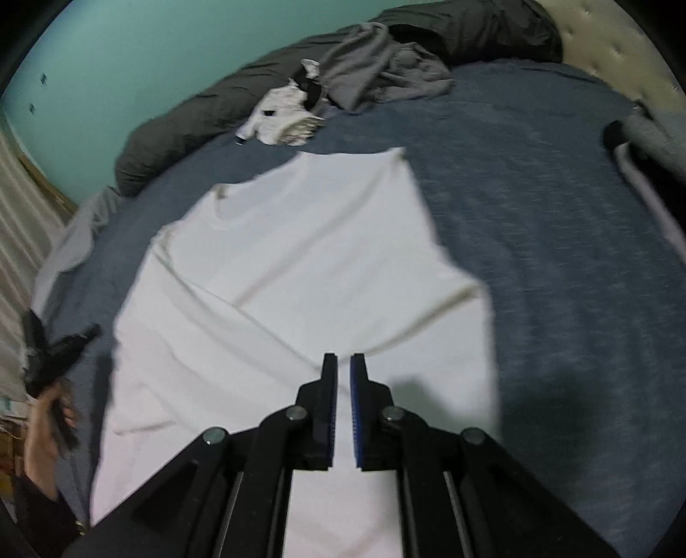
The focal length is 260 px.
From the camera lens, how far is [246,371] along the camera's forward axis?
7.97 inches

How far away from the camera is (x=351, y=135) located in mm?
377

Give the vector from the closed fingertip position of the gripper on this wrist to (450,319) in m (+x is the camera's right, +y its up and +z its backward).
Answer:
(0.074, 0.019, -0.040)

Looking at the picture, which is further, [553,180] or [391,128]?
[391,128]

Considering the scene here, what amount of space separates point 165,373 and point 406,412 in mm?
273

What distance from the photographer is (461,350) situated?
0.513 feet

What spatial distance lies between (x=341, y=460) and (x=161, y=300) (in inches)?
12.46

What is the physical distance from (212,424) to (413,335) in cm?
18.1

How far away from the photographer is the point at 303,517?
12.5 cm

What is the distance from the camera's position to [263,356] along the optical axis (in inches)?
8.07

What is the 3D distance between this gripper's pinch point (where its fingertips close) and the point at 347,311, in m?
0.07

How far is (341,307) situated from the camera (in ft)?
0.67

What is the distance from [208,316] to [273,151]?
0.37 m

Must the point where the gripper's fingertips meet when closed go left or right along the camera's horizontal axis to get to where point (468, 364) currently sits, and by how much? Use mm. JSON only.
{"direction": "right", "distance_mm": 80}

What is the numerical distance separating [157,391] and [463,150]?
46.0 cm

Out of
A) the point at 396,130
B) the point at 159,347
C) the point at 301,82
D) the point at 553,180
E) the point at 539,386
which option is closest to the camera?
the point at 539,386

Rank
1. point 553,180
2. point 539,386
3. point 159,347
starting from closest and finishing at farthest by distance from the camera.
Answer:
point 539,386
point 553,180
point 159,347

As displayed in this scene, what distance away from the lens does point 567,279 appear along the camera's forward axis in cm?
14.6

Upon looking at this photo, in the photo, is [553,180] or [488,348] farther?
[553,180]

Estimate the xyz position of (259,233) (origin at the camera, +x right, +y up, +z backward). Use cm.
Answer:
(-9.8, 7.2, -29.7)

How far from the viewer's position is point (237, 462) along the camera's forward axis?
0.204 feet

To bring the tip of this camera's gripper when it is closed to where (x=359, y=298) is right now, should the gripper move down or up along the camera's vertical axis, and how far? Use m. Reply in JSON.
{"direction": "up", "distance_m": 0.033}

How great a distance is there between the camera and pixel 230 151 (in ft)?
1.83

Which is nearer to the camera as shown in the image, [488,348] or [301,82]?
[488,348]

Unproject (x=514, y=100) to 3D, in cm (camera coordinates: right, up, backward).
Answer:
(30.2, 33.6, -28.6)

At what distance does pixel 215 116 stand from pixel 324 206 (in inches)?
27.34

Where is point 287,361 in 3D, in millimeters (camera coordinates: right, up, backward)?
(-42, -52, -195)
